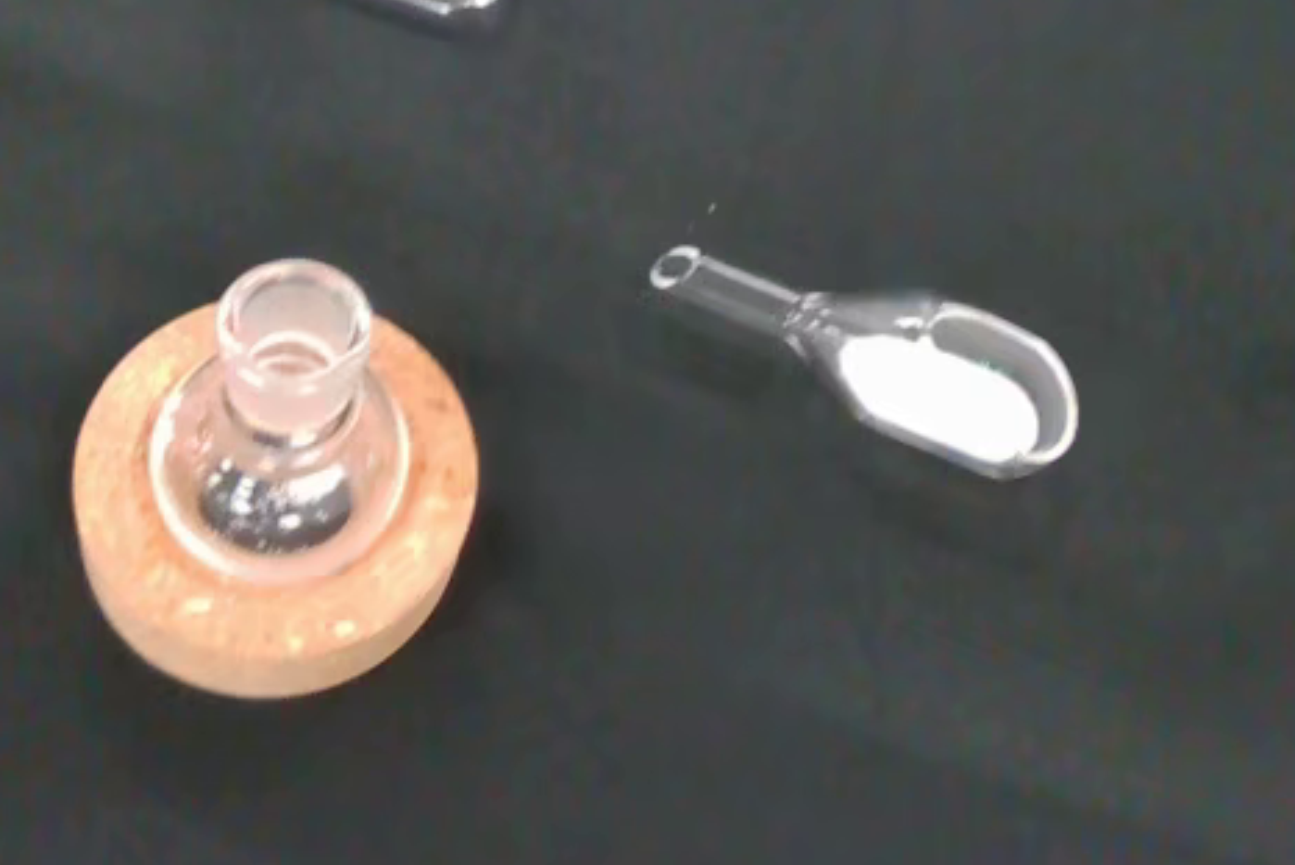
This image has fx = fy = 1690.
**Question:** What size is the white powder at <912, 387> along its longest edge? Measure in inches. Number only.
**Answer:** 2.0

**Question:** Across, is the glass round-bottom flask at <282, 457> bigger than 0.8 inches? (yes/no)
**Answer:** Yes.

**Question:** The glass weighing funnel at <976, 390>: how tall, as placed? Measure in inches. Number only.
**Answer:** 1.0

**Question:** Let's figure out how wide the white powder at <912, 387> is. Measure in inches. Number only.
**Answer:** 0.8

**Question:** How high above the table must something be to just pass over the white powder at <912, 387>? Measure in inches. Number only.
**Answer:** 0.6

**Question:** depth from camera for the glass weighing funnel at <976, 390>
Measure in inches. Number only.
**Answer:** 16.2

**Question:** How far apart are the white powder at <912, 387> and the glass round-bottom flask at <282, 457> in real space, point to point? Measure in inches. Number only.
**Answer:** 6.4

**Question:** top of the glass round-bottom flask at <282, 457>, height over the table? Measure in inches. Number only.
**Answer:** 3.6

